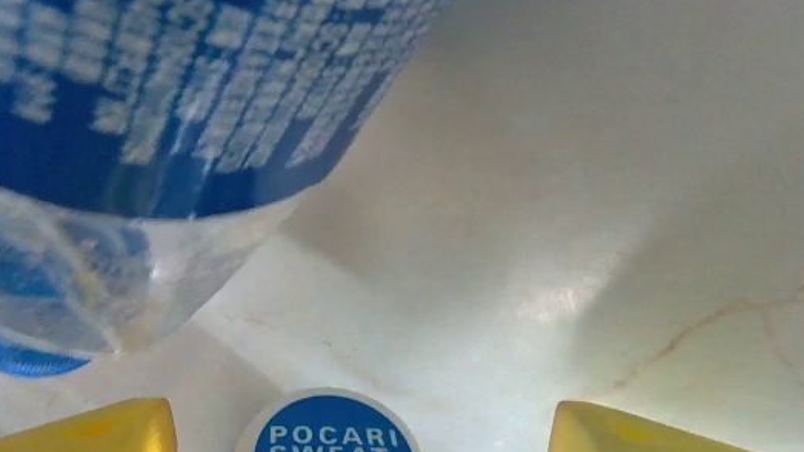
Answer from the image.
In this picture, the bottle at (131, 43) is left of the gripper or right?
left
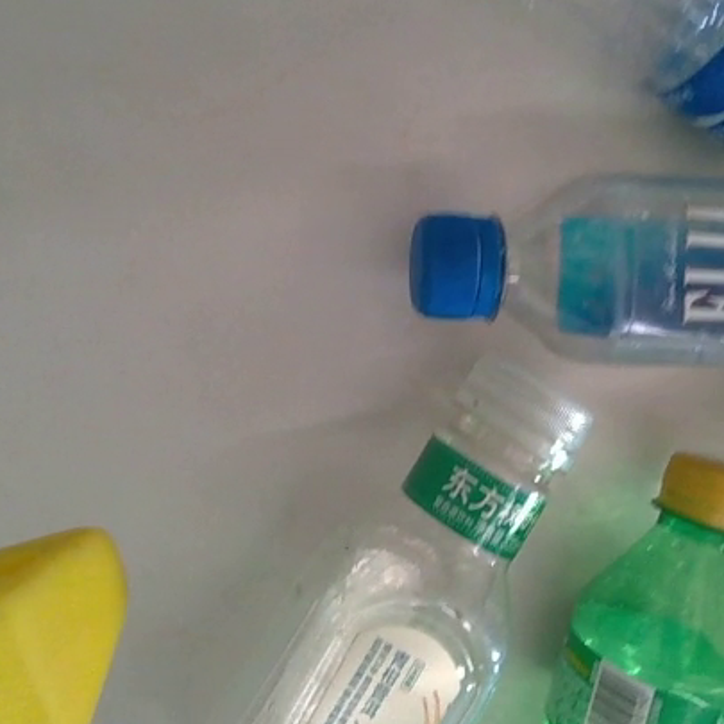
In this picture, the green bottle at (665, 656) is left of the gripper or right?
right
